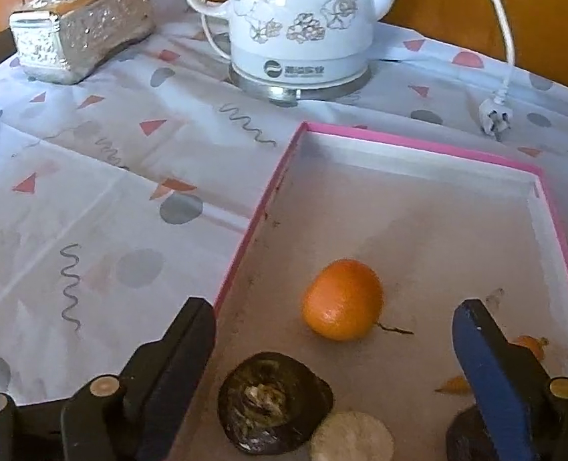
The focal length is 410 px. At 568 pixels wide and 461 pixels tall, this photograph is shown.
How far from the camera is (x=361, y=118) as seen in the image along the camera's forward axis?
338 mm

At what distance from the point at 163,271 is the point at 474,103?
0.345 m

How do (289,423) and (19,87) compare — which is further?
(19,87)

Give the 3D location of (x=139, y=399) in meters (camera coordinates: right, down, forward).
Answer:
(-0.028, 0.033, 0.072)

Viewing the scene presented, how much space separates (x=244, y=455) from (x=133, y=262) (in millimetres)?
135

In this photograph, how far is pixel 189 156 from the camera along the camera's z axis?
0.316 m

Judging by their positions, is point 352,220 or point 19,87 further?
point 19,87

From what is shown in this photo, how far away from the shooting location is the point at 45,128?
0.352m

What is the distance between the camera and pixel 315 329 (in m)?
0.191

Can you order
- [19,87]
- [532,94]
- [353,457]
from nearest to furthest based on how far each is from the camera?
[353,457], [532,94], [19,87]

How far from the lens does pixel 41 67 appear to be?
414mm

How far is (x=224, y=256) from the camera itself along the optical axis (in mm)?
247

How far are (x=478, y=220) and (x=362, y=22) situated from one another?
0.694 ft

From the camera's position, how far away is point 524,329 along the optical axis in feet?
0.662

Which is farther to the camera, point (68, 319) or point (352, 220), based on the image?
point (352, 220)

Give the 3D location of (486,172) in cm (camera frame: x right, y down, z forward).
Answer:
(14.9, -4.2, 27.5)

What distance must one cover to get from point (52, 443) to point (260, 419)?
10.1 cm

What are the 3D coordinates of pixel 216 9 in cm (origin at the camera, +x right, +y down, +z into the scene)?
(-7.5, -22.2, 37.2)

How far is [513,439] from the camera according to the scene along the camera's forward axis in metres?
0.066

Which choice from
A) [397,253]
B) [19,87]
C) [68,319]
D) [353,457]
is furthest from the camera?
[19,87]

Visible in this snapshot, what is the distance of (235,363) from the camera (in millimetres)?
194

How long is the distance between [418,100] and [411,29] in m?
0.136

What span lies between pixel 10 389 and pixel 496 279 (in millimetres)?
290
